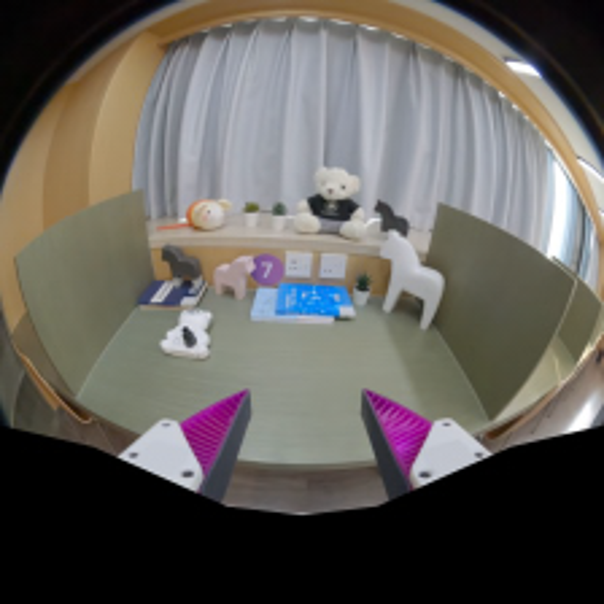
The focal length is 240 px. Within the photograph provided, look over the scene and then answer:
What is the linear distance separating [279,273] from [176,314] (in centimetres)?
37.1

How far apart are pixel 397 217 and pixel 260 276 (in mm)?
536

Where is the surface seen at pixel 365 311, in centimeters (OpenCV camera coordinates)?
(20.8, 3.4, 76.4)

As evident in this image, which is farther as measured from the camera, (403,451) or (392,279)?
(392,279)

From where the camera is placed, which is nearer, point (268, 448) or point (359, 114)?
point (268, 448)

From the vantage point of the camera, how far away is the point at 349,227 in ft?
2.487

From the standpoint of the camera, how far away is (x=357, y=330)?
26.59 inches

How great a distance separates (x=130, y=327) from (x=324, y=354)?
1.967ft

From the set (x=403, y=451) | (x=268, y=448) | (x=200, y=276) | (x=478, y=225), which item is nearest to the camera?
(x=403, y=451)

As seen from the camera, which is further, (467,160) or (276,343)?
(467,160)

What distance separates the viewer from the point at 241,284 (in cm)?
74.8

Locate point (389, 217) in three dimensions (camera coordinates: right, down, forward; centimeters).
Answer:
(31.4, -30.3, 77.4)

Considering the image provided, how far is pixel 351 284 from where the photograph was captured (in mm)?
834

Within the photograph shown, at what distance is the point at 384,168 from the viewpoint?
0.990m

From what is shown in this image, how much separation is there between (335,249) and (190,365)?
1.851 ft

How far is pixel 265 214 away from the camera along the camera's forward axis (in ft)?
3.579

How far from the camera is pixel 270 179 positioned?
1.077m

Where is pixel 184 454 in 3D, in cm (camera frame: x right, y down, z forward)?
(-4.9, 6.4, 7.3)

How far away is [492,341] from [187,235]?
38.71 inches

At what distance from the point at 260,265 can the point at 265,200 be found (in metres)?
0.526

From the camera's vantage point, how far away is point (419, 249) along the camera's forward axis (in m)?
0.794

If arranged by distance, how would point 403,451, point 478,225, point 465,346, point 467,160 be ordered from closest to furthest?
1. point 403,451
2. point 478,225
3. point 465,346
4. point 467,160

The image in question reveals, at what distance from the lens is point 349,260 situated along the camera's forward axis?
78.5cm
